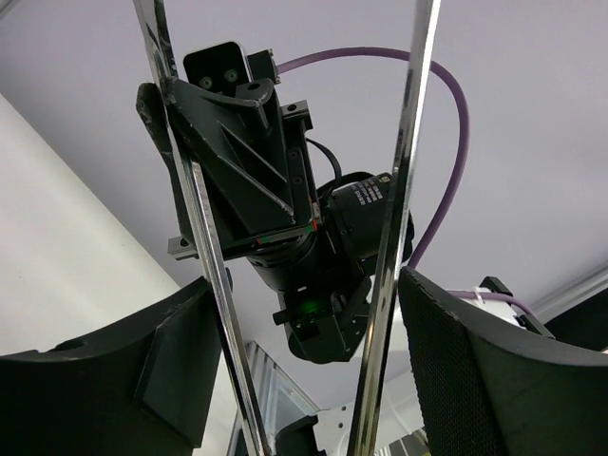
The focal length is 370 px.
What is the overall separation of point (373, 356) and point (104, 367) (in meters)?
0.083

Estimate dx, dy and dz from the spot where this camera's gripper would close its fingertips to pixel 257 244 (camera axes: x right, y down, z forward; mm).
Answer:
(-26, -11, 33)

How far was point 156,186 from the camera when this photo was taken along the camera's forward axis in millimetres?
681

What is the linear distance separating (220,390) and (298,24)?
61.1 cm

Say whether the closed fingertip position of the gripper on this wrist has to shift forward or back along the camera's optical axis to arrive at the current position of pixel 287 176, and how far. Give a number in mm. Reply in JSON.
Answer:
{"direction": "forward", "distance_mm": 34}

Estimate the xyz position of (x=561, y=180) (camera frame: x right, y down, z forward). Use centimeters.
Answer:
(48.6, -9.2, 70.6)

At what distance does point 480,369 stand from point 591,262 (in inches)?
35.19

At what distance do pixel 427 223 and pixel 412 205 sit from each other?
1.91 inches

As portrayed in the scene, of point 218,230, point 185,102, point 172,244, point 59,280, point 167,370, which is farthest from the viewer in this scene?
point 59,280

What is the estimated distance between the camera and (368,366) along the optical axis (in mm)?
122

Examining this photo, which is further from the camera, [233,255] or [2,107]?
[2,107]

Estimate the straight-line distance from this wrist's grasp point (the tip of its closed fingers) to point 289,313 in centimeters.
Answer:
13.9

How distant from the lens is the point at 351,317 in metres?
0.287

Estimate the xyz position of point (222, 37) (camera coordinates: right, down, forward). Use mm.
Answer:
(-141, -312, 601)

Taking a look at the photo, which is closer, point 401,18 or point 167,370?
point 167,370

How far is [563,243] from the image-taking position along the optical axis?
75.2 centimetres

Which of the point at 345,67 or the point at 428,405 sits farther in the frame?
the point at 345,67

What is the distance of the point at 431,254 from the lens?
748 mm

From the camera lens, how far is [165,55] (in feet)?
0.388

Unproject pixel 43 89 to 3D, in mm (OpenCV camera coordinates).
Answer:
(-449, -234, 619)

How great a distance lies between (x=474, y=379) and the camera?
76 millimetres

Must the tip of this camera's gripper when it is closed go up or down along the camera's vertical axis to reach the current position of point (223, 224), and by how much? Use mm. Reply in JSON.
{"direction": "up", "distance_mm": 21}

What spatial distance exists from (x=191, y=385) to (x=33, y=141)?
64.3cm

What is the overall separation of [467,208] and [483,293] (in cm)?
37.6

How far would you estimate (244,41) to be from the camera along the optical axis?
604 mm

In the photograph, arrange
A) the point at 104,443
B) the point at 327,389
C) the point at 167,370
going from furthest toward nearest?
the point at 327,389
the point at 167,370
the point at 104,443

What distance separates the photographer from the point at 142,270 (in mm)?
616
